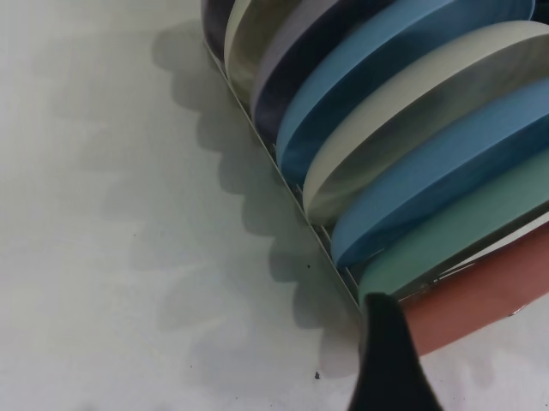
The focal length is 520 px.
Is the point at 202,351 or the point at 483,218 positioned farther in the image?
the point at 202,351

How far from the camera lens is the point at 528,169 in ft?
0.790

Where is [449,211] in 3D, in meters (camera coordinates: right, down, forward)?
(0.082, 0.000, 0.255)

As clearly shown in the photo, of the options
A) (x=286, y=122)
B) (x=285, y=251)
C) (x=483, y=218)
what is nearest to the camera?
(x=483, y=218)

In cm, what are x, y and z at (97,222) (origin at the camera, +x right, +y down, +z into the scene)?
(-11.0, 0.6, 31.7)

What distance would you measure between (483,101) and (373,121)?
0.187ft

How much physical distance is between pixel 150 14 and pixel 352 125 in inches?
8.73

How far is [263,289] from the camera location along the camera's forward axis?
13.67 inches

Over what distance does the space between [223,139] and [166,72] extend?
0.065 m

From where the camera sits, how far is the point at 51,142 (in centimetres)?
32.5

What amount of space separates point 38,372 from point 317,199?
175mm

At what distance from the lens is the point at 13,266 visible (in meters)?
0.284

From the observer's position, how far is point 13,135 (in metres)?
0.315

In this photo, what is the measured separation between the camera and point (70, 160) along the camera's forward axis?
0.325m

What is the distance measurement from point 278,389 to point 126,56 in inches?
9.94

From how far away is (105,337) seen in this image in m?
0.291

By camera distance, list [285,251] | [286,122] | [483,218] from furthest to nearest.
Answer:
[285,251], [286,122], [483,218]

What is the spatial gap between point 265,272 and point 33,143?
0.165 m

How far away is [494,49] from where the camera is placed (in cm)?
23.0

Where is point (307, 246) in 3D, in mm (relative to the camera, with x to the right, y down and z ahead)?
(20, 25, 377)

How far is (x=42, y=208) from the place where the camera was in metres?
0.305

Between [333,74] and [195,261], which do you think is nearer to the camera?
[333,74]

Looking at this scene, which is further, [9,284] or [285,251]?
[285,251]
